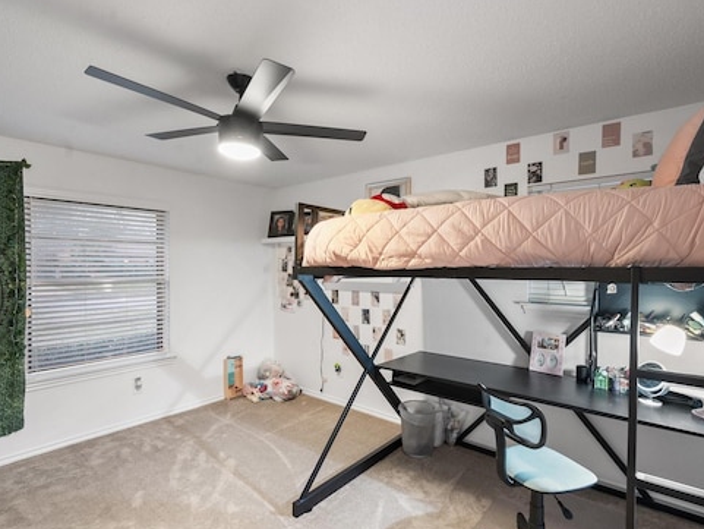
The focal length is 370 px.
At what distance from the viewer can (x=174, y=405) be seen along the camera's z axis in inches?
140

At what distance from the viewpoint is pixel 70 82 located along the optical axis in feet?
6.28

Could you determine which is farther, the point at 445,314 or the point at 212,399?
the point at 212,399

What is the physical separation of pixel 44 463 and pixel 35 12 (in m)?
2.89

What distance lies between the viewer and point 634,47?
5.20 ft

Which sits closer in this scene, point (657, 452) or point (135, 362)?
point (657, 452)

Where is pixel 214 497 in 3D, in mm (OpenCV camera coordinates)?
(-847, 1437, 2224)

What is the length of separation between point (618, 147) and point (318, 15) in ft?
6.68

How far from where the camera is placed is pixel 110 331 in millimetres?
3252

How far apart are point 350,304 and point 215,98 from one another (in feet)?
7.28

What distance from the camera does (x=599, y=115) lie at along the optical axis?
227 cm

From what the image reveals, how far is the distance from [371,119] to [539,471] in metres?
2.13

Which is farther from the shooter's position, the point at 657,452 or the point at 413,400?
the point at 413,400

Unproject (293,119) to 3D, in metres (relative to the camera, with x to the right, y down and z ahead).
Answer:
(-0.37, -0.91, 2.34)

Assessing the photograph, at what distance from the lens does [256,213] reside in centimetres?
432

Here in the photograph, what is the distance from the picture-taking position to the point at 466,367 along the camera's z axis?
2.63 metres

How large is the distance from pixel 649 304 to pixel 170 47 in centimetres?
282

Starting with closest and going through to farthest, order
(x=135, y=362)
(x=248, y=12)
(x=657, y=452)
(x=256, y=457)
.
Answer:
(x=248, y=12), (x=657, y=452), (x=256, y=457), (x=135, y=362)

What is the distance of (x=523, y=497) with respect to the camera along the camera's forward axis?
7.12 ft

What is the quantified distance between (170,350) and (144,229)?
3.90 feet

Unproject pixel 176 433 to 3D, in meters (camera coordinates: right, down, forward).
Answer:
(-1.51, 1.45, 3.12)

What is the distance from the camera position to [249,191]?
13.9 ft

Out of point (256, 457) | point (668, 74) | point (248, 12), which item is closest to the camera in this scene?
point (248, 12)
